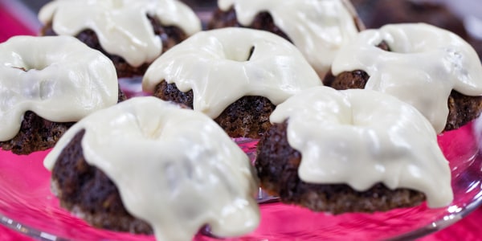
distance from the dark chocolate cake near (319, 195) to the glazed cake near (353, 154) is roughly 2.6 cm
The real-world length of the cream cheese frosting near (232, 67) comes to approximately 9.4 cm.
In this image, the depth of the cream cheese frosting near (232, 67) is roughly 52.8 cm.
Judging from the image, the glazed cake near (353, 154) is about 9.1 cm long.
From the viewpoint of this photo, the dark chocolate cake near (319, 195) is 45.4 cm away.
